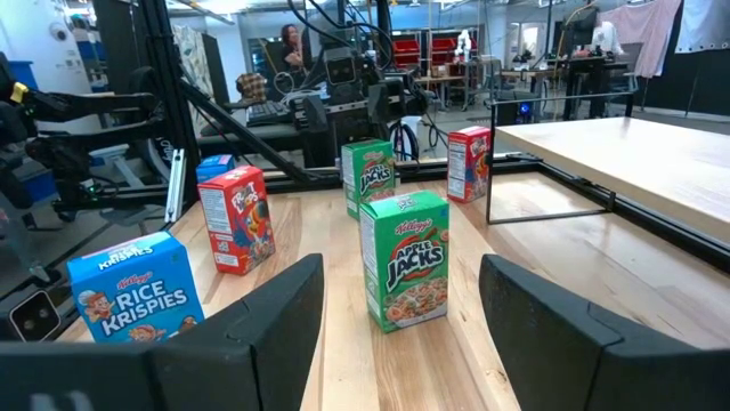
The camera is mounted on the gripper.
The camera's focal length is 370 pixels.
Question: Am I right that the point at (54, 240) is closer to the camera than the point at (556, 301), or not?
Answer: no

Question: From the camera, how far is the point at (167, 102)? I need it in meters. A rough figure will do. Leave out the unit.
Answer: 0.68

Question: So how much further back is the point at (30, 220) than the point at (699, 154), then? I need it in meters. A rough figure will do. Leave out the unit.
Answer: 1.57

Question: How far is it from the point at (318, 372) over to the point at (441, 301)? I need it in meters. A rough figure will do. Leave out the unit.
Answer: 0.14

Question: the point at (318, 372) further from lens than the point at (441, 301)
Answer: no

